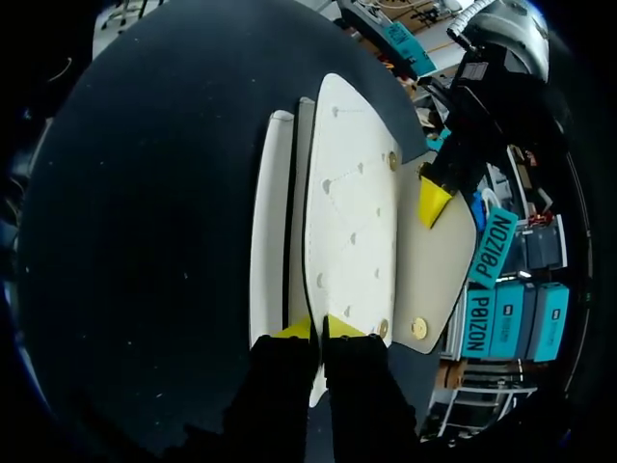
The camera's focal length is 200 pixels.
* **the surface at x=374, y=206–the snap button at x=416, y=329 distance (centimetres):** 11
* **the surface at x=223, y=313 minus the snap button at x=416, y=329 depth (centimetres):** -3
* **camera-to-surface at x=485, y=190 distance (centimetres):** 88
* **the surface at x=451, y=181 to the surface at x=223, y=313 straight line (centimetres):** 19
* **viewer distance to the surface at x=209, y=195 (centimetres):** 12
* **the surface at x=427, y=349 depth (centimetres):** 13
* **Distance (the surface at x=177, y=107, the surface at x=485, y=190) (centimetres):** 135
